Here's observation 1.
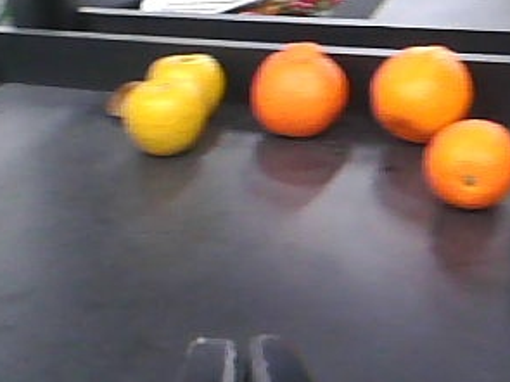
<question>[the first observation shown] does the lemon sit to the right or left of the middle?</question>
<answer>left</answer>
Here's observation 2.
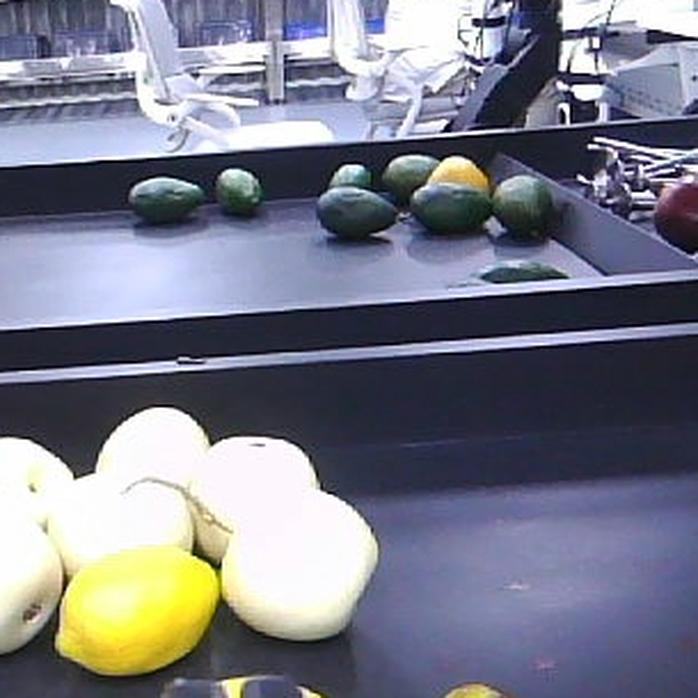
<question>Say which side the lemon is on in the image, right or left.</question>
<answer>left</answer>
